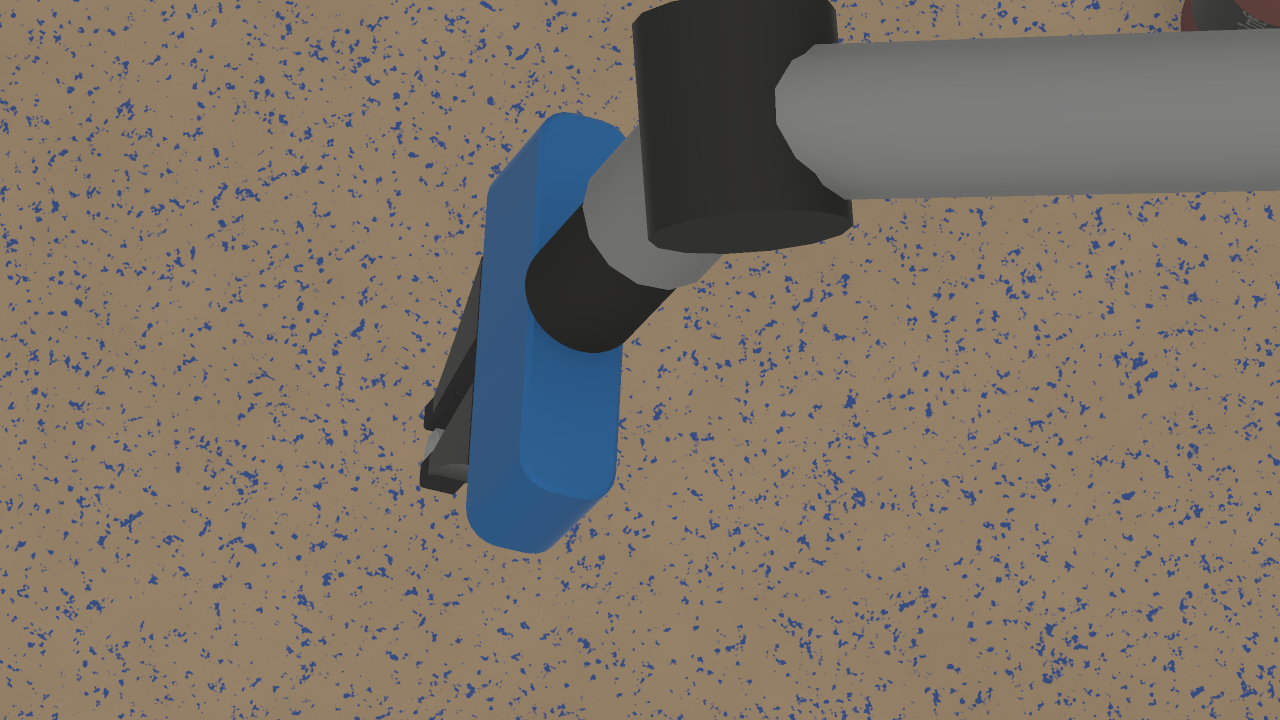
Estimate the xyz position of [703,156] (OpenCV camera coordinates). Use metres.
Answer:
(0.020, -0.063, 1.472)

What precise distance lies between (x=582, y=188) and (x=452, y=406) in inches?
4.41

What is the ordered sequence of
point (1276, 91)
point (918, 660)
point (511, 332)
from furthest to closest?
point (918, 660)
point (511, 332)
point (1276, 91)

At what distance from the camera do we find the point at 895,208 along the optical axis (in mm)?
1858

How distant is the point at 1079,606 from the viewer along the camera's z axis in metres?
1.830

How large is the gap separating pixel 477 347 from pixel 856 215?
0.260 metres

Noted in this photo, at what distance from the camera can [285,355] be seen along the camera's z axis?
184.9 centimetres

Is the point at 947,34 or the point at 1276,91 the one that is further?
the point at 947,34

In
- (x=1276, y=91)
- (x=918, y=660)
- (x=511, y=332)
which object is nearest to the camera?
(x=1276, y=91)

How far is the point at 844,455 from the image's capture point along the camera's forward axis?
1841 millimetres

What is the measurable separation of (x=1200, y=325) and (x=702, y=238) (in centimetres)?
40.1

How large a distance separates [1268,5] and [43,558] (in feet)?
1.679

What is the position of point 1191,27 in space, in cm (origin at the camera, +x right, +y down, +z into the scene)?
(21.2, -12.8, 184.1)

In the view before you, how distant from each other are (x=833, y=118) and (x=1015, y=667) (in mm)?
418

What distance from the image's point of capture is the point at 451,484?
5.583 ft

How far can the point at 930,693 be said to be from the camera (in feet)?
5.987

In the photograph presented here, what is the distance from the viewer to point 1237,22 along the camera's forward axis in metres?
1.771

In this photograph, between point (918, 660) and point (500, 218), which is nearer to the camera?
point (500, 218)

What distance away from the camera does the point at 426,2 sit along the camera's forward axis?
187.4 centimetres

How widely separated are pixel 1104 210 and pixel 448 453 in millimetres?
325

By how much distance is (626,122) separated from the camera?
6.118ft

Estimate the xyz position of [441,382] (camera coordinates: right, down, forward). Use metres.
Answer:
(-0.071, 0.008, 1.702)
